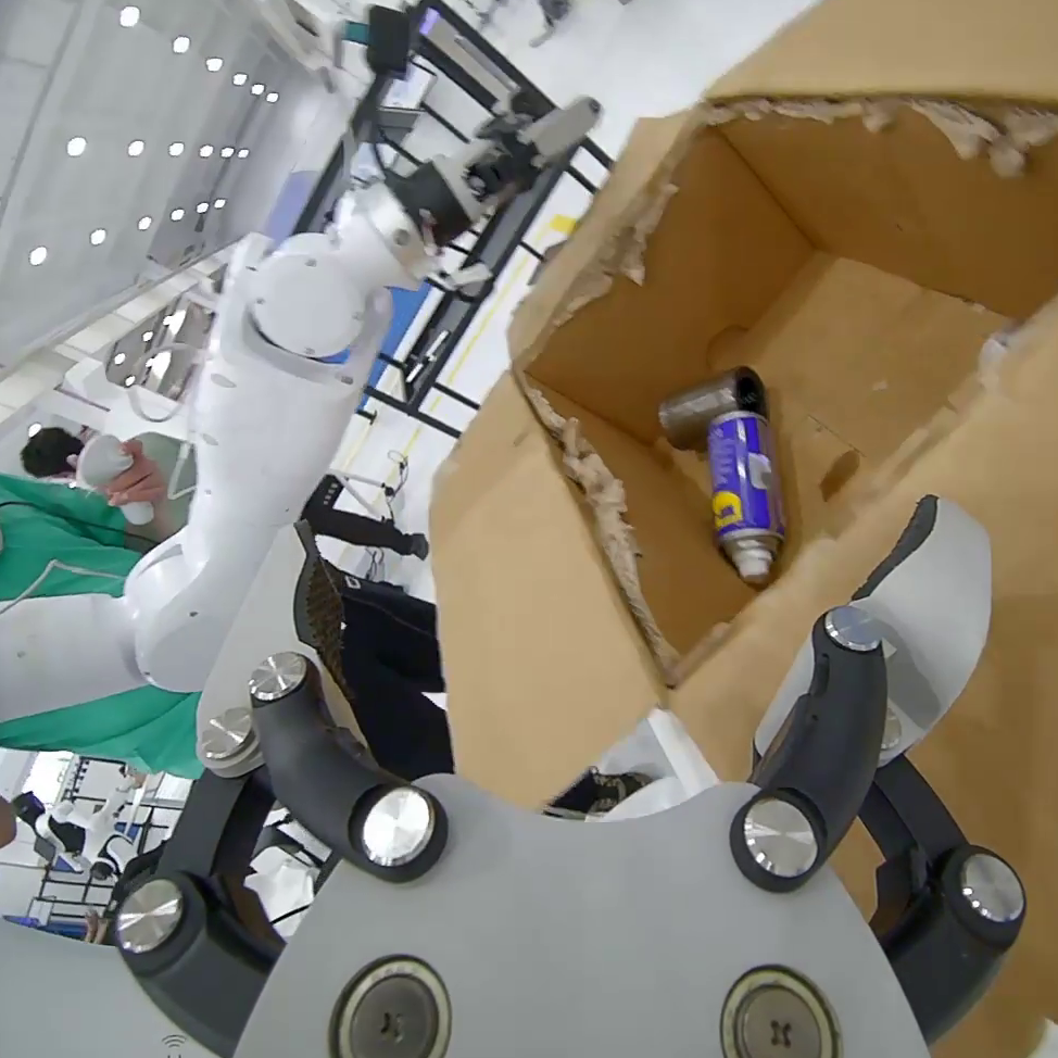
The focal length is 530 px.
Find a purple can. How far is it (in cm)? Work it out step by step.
Position in the image: (750, 521)
Edge pixels: (733, 412), (758, 582)
Span in the image = sqrt((758 - 733)**2 + (582 - 412)**2) = 172 px
Real span ~ 11.8 cm
Depth = focal length * real span / span in the image = 530 * 11.8 / 172 = 36.4 cm
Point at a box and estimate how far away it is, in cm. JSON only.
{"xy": [1006, 131], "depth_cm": 17.2}
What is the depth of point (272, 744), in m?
0.070
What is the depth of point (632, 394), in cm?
44.7
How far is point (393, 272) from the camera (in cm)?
39.7
